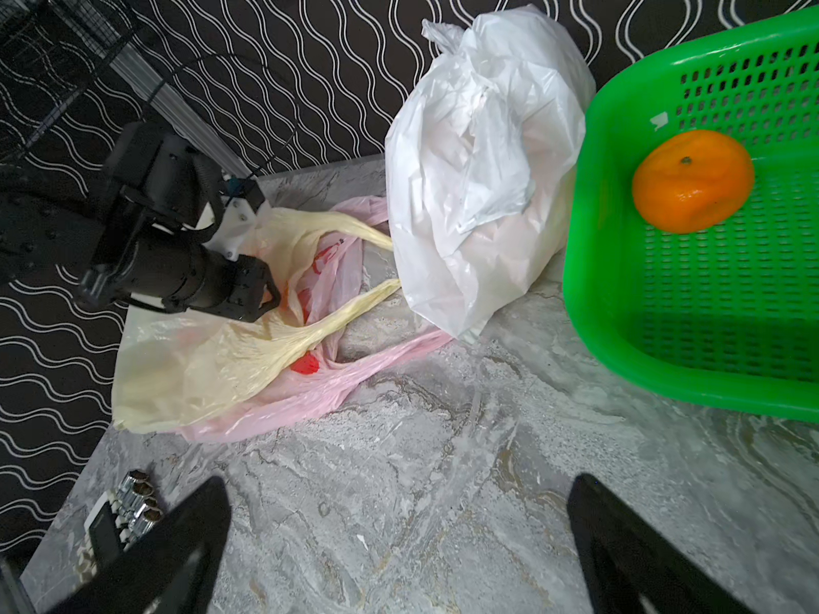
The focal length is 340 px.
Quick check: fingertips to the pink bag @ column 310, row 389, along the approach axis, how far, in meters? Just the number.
0.26
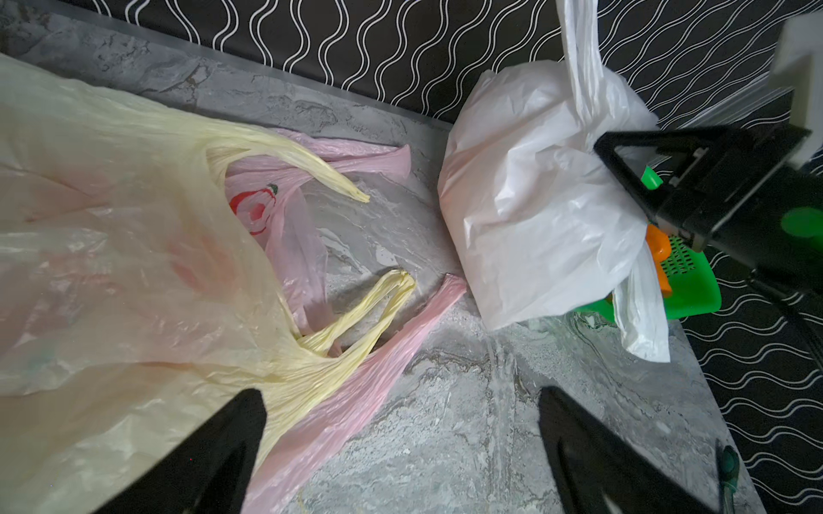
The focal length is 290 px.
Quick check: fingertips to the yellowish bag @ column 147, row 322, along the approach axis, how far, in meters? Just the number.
0.08
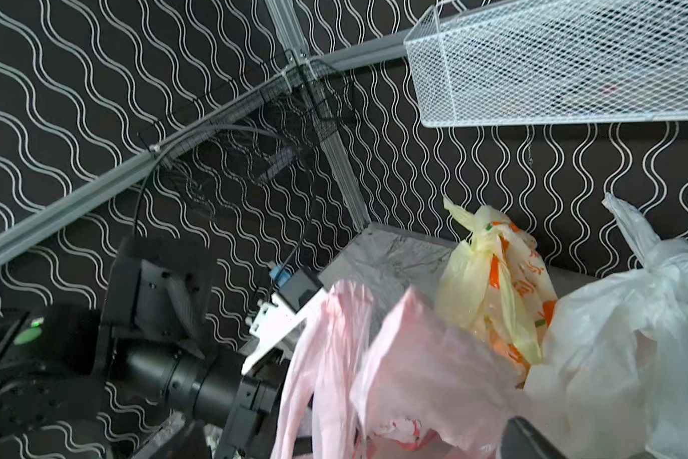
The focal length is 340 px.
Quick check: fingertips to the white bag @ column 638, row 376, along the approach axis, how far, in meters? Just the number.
0.17
